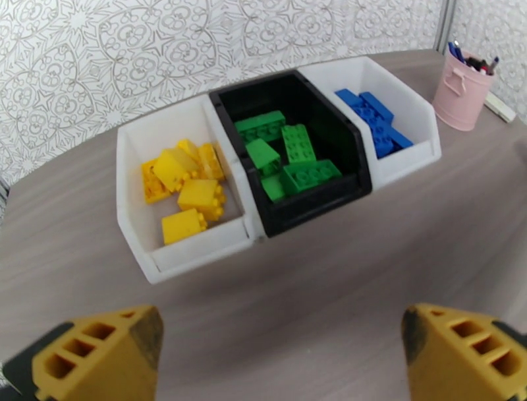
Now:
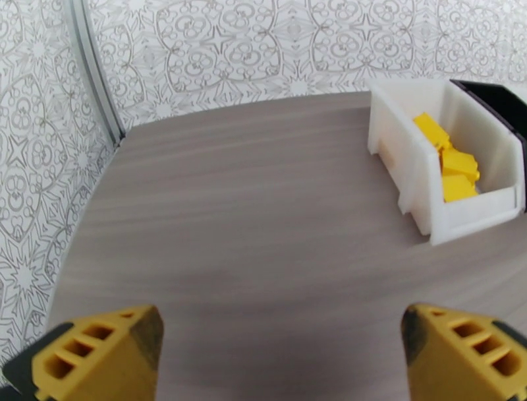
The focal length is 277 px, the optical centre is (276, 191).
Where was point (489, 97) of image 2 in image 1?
[272, 90]
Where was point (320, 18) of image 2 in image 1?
[114, 53]
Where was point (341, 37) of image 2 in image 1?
[136, 62]
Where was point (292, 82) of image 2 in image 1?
[107, 114]
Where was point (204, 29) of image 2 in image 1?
[32, 95]
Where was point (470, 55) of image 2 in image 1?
[293, 27]
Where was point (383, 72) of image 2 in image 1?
[187, 78]
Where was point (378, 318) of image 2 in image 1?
hidden
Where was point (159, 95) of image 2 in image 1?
[21, 155]
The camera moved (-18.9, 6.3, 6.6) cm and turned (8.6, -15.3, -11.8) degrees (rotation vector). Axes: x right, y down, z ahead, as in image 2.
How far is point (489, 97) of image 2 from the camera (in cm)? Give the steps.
Same point in image 1: (272, 90)
Lens distortion: too large to triangulate
Estimated depth ≈ 27.0 cm
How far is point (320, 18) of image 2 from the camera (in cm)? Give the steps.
Same point in image 1: (114, 53)
Lens distortion: too large to triangulate
Estimated depth ≈ 36.9 cm
